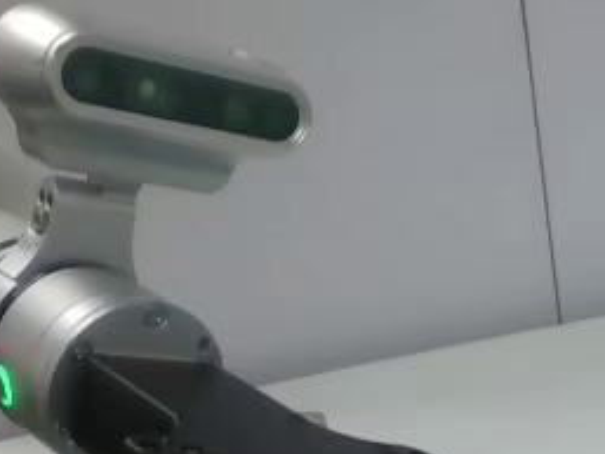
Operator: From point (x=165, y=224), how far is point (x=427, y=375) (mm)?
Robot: 189 millimetres
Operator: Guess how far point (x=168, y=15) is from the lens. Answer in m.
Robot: 0.875 metres
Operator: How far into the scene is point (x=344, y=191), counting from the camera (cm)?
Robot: 90.9 centimetres
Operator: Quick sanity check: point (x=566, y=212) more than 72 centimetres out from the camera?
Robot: yes
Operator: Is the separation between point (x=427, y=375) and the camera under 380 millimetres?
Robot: no
